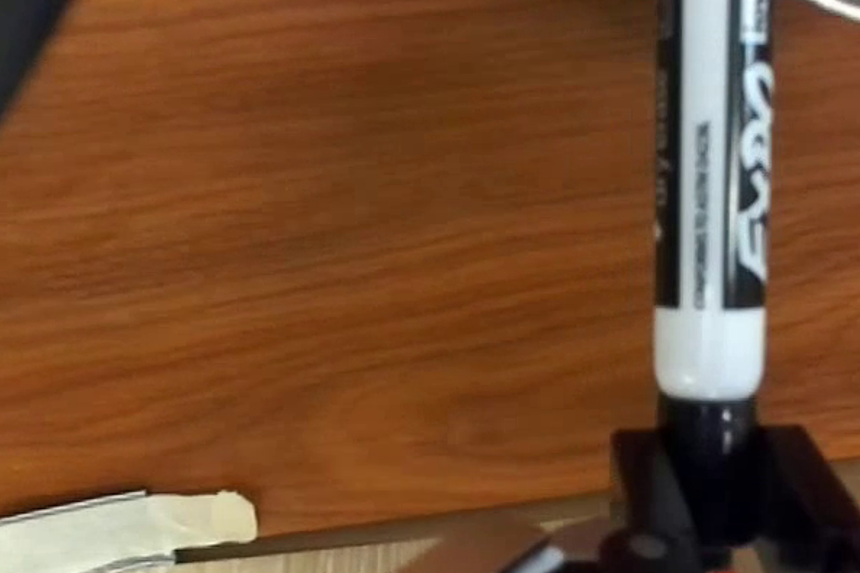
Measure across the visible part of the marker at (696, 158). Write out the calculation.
Actual size ≈ 1.6 cm
Edge pixels: (656, 158), (768, 159)
Size in the image = sqrt((768 - 656)^2 + (159 - 158)^2) = 112 px
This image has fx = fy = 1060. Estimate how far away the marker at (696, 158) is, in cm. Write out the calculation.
Depth = focal length * actual size / size in the image = 1060 * 1.6 / 112 = 15.1 cm
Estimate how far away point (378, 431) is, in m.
0.311
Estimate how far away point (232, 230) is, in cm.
27.7
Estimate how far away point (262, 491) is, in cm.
31.7
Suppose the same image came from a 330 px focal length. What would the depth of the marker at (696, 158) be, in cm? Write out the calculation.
Depth = focal length * actual size / size in the image = 330 * 1.6 / 112 = 4.7 cm
